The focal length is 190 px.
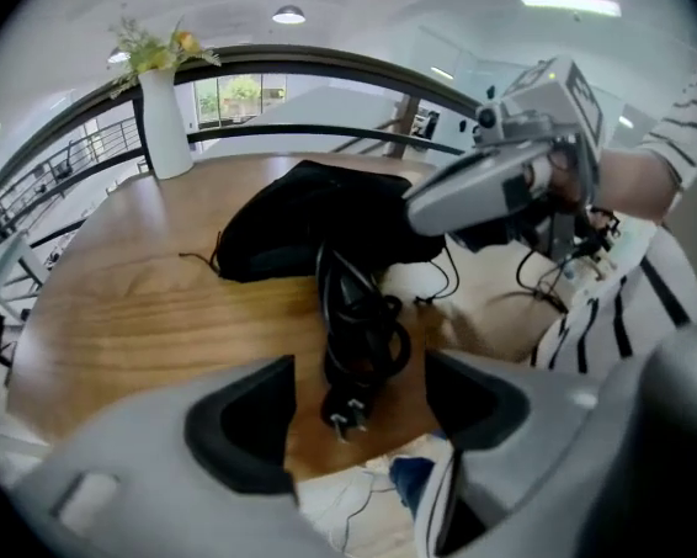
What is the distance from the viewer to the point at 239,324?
0.501 feet

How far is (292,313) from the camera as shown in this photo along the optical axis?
6.56 inches

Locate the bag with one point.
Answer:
[304,217]

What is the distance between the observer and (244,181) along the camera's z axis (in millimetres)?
306

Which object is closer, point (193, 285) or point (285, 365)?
point (285, 365)

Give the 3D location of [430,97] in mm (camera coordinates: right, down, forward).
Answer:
(313, -690, 486)

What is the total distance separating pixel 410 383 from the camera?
0.453 feet

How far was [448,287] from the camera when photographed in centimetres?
20.8

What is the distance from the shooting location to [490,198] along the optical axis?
7.5cm

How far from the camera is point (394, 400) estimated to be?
128mm

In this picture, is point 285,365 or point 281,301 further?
point 281,301

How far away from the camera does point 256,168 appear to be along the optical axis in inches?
13.73

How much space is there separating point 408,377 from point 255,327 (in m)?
0.137

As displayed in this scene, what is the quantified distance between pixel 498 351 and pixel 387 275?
0.149 meters

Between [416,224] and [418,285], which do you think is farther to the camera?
[418,285]

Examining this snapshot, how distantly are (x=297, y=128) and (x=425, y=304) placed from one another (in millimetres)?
598

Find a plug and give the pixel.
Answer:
(345,416)

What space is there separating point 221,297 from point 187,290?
0.140 ft

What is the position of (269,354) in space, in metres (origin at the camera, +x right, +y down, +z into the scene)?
(-0.065, 0.063, 0.143)
